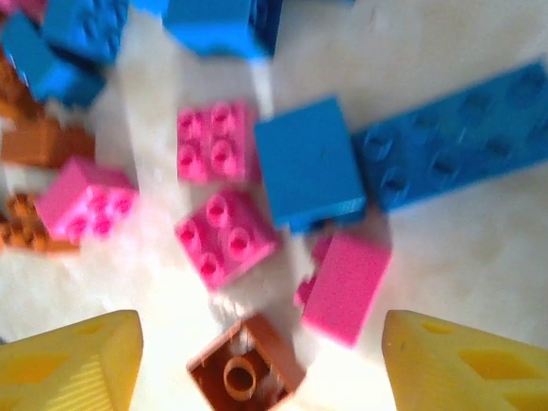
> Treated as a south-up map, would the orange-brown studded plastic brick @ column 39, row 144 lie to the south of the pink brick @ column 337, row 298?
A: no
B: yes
B
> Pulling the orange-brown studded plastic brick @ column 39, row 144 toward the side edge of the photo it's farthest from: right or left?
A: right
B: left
A
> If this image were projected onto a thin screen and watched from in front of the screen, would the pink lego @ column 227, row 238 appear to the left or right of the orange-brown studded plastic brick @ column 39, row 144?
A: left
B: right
B
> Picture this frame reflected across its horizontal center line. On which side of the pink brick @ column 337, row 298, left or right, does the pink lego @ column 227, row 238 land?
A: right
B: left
B
